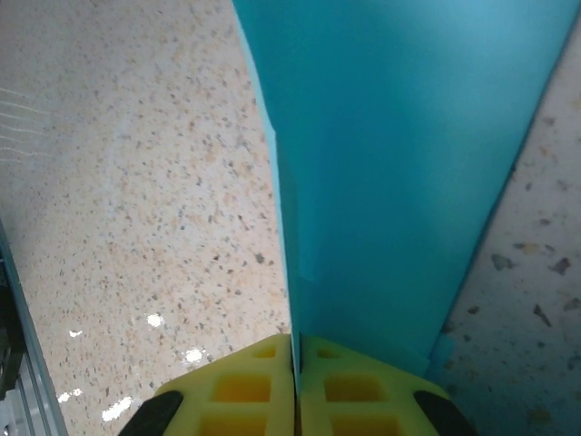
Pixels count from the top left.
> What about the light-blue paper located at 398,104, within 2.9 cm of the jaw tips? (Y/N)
N.
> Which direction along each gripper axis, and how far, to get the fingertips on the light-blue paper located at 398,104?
Right: 2.5 cm, up: 5.9 cm, forward: 2.2 cm.
